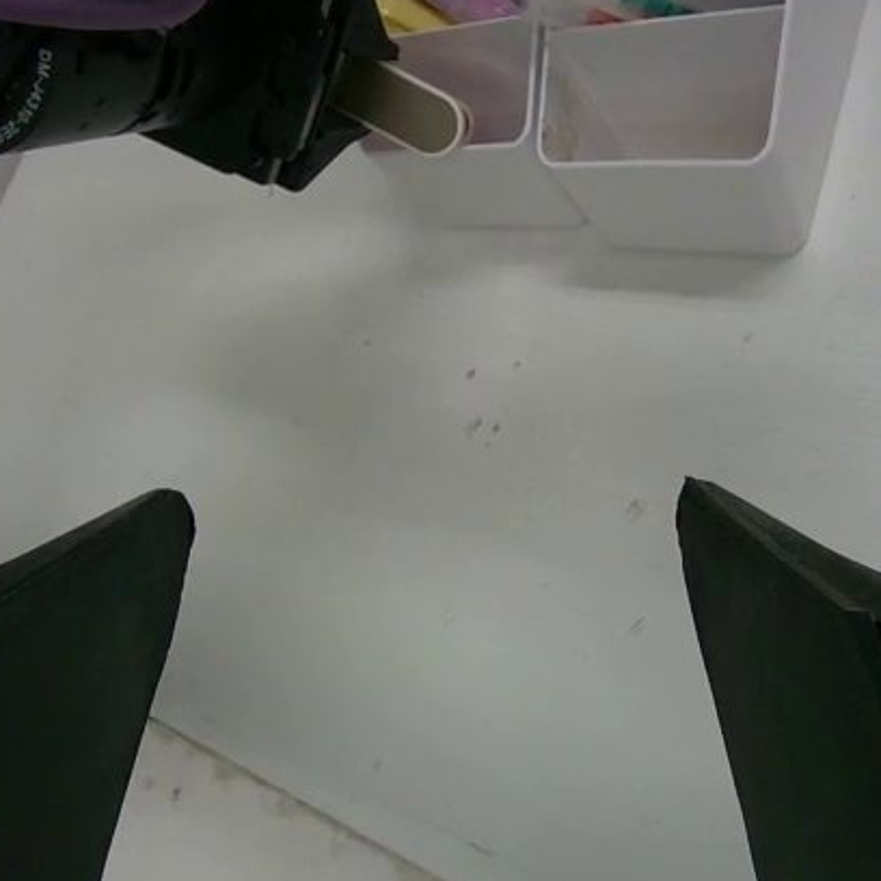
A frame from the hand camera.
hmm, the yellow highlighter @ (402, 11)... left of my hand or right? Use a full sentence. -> Aligning the TCP with the yellow highlighter @ (402, 11) requires a shift to the left.
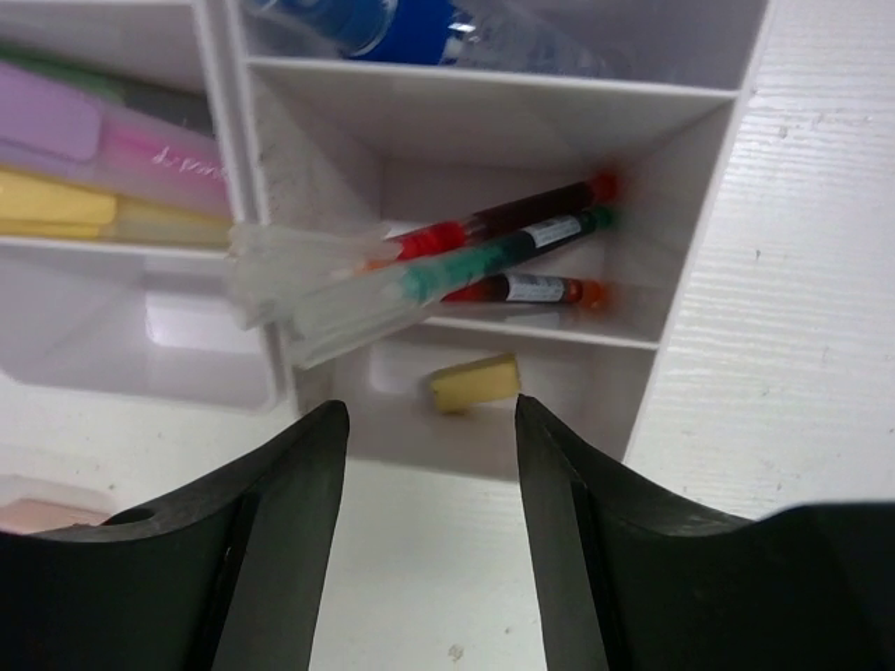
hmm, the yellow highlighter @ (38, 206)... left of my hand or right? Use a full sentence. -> Aligning the TCP with the yellow highlighter @ (38, 206) requires a shift to the left.
